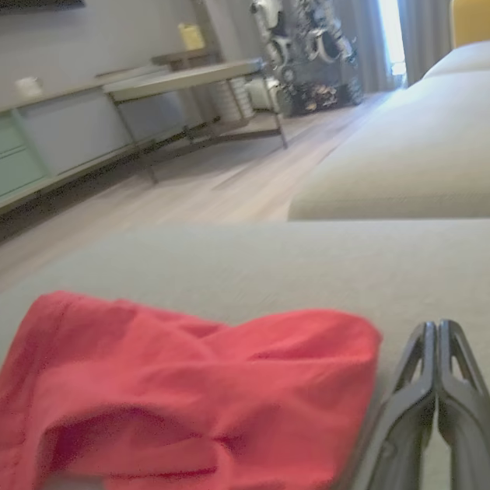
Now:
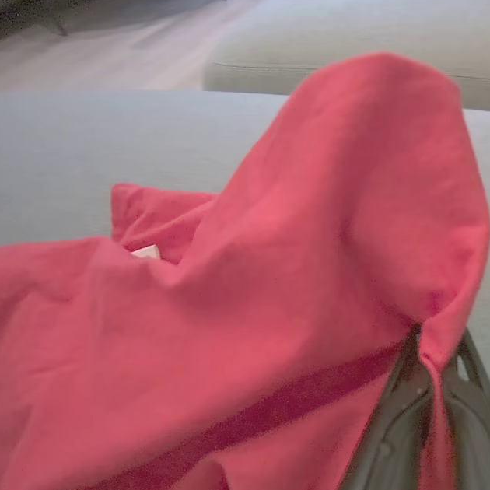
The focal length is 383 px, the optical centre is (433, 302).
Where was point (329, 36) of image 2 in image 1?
[392, 172]
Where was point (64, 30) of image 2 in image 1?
[156, 179]
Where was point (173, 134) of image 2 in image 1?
[288, 254]
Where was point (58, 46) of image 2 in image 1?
[152, 192]
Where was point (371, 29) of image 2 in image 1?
[425, 164]
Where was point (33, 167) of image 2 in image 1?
[179, 284]
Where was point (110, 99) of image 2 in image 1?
[230, 231]
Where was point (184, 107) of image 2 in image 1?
[292, 234]
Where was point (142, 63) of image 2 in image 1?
[222, 202]
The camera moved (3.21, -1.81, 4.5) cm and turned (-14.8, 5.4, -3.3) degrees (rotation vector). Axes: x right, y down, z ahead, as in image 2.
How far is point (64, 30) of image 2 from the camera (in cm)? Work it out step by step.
Match in image 1: (156, 179)
Lens distortion: too large to triangulate
Estimated depth ≈ 160.0 cm
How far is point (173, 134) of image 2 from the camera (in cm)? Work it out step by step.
Match in image 1: (288, 254)
Lens distortion: too large to triangulate
Estimated depth ≈ 29.9 cm
